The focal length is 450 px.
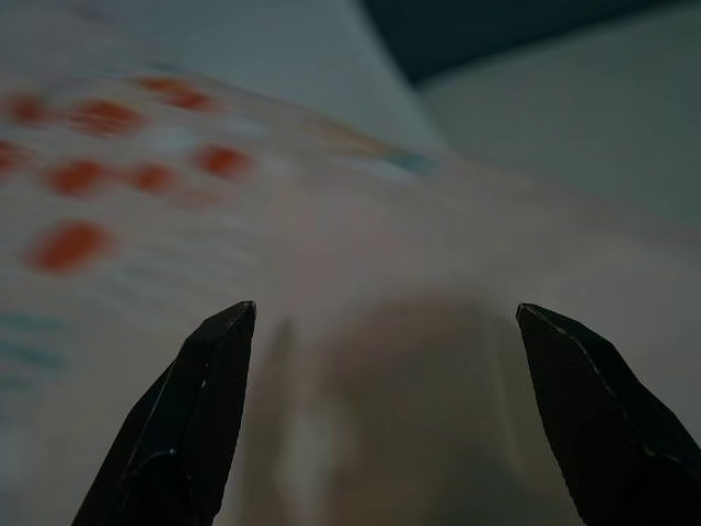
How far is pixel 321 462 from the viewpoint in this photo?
12.7 cm

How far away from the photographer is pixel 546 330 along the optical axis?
0.092 metres

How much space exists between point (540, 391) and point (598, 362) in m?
0.025

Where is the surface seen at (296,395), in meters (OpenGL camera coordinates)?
(-0.017, -0.042, -0.136)

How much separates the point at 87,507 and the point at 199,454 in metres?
0.017

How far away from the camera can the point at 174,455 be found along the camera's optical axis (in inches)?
2.58

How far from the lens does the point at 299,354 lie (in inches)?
5.61

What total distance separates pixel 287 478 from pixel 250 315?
50 mm

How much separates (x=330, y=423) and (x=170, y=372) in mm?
66

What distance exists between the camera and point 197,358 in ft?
0.264

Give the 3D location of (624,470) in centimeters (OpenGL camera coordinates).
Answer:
(4.4, -3.4, -7.1)

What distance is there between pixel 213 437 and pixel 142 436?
0.045ft

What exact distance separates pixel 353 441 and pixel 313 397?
0.017 metres

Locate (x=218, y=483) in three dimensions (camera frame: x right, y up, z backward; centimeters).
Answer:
(-2.5, -4.2, -8.1)

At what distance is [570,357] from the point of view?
0.271ft

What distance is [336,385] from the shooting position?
0.137 meters

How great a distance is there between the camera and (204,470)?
0.245ft

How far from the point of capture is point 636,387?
78 millimetres
